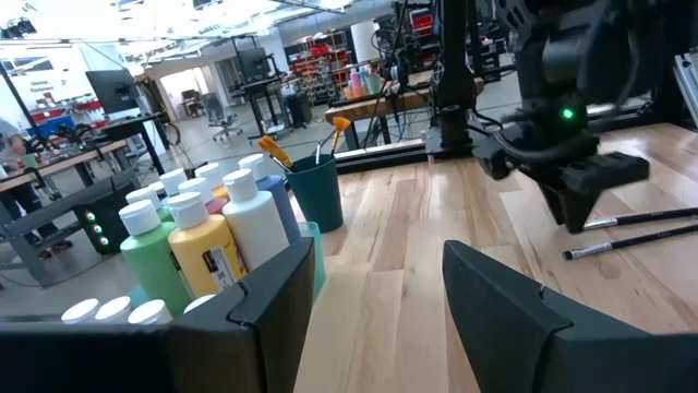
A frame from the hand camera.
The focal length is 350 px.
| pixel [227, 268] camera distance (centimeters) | 28 |
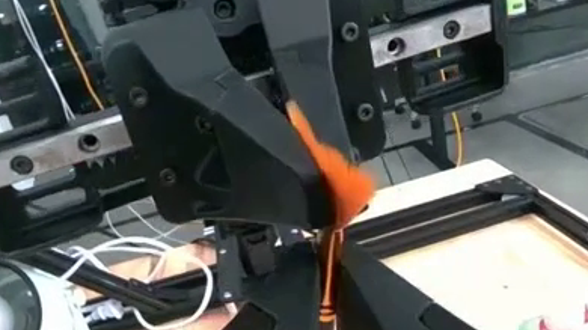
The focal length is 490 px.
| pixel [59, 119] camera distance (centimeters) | 15 |
